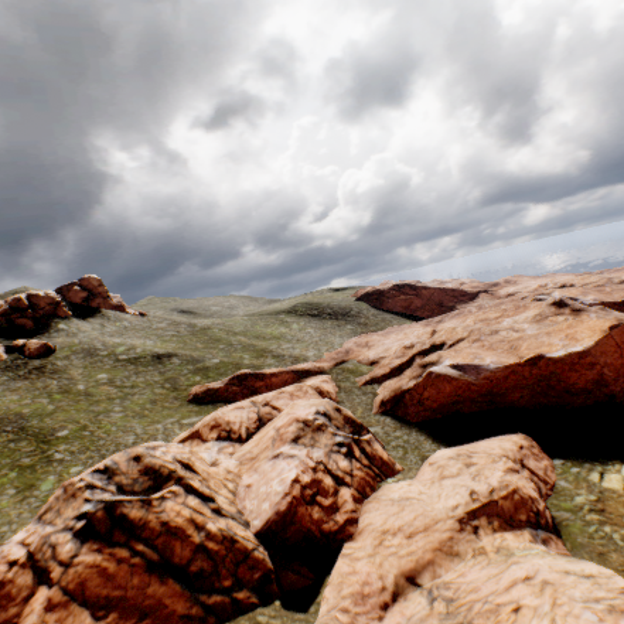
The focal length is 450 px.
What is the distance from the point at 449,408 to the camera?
49.0 meters

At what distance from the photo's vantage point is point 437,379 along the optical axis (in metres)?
47.2

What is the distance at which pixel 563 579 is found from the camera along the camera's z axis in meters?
21.0

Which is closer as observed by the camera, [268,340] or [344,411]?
[344,411]

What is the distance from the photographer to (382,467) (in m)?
37.9

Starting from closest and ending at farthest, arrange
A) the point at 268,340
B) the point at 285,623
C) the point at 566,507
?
the point at 285,623, the point at 566,507, the point at 268,340

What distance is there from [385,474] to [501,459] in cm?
910

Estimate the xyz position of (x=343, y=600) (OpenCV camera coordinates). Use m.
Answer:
(1.75, 15.80, 26.33)

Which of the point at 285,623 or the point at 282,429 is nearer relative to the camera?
the point at 285,623

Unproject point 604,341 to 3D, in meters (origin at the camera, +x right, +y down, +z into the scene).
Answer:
(30.31, 3.01, 46.66)

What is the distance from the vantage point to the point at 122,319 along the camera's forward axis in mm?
79607

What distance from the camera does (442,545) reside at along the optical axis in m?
28.8

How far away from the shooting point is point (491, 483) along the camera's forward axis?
3215 cm

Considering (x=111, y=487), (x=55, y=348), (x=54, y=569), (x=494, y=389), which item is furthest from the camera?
(x=55, y=348)

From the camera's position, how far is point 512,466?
34630mm

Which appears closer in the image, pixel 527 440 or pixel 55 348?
pixel 527 440

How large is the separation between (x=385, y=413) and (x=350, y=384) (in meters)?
8.33

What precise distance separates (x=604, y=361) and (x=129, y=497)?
45521 mm

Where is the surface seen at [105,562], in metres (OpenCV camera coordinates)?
(-10.80, 13.04, 25.14)

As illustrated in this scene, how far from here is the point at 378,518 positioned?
1229 inches

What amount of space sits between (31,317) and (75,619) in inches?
2259

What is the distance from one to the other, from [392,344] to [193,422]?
1250 inches

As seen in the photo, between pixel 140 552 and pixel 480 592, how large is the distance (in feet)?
58.8
